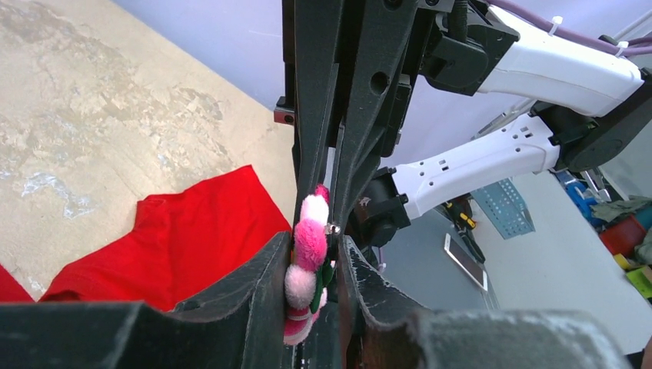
<question>Tool tip moves 70 millimetres along its heading. Still short of the cloth seen at x=204, y=227 afterwards? Yes or no?</question>
<answer>yes</answer>
<question>lateral delta fingertips to the cloth seen at x=204, y=227
[millimeters] Answer in a sentence.</question>
<answer>The lateral move that lines the hand up with the cloth seen at x=204, y=227 is 141 millimetres left.</answer>
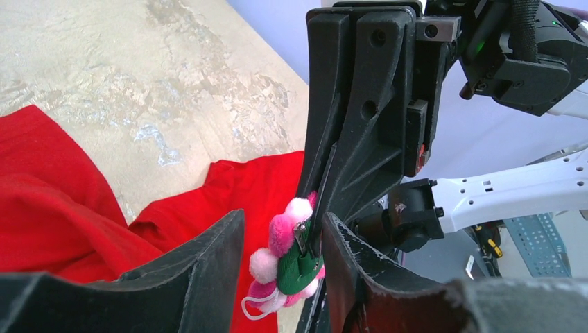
<question>Tool tip moves 50 millimetres along its heading. Still short of the cloth seen at x=68, y=237 afterwards? Yes or no?</question>
<answer>no</answer>
<question>lateral delta fingertips to the cloth seen at x=68, y=237
[millimeters] Answer in a sentence.</question>
<answer>The lateral move that lines the hand up with the cloth seen at x=68, y=237 is 170 millimetres left.</answer>
